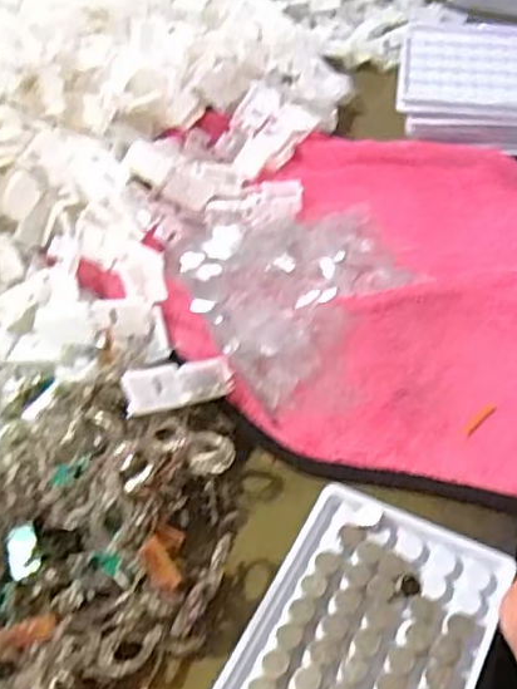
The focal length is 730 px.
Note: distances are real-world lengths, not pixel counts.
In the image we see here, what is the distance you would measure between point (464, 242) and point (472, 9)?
29.1 centimetres

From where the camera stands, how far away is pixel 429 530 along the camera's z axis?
32.3cm

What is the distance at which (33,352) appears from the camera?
0.402 meters

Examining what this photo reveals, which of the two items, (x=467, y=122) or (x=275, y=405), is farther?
(x=467, y=122)

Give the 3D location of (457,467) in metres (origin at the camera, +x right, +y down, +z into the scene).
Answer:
(0.099, 0.061, 0.348)

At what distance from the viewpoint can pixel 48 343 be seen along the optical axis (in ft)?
1.304

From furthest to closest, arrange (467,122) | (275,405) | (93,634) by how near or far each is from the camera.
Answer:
(467,122) > (275,405) > (93,634)

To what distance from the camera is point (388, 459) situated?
1.169 feet

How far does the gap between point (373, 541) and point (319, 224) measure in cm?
21.7

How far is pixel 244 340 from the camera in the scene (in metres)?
0.407

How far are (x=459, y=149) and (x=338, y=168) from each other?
0.086 m

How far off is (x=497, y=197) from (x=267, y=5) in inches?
10.11

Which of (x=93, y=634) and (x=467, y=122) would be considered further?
(x=467, y=122)

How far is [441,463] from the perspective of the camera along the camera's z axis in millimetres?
351

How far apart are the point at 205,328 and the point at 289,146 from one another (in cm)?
16.9

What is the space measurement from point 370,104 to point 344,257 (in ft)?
0.616

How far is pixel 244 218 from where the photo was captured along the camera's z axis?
18.56 inches

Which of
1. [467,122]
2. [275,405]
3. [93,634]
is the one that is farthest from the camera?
[467,122]

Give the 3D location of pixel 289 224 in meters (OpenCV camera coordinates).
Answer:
(0.022, -0.076, 0.461)

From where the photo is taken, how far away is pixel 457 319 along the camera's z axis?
1.327ft

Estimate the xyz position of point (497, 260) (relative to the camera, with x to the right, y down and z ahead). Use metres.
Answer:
(0.147, -0.052, 0.427)

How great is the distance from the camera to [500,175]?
1.561 feet
